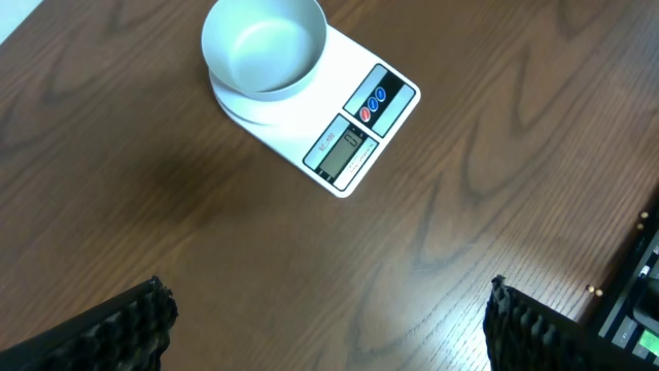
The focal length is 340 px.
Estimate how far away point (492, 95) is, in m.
0.387
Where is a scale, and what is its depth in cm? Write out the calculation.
Location: (331, 128)
Edges: (270, 148), (350, 39)
Apparent size = sqrt((350 - 270)^2 + (148 - 39)^2) = 135 px
Actual size ≈ 15.3 cm
Distance from the camera = focal length * actual size / apparent size = 340 * 15.3 / 135 = 38.5 cm
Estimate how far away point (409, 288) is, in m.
0.352
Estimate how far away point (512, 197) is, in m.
0.366
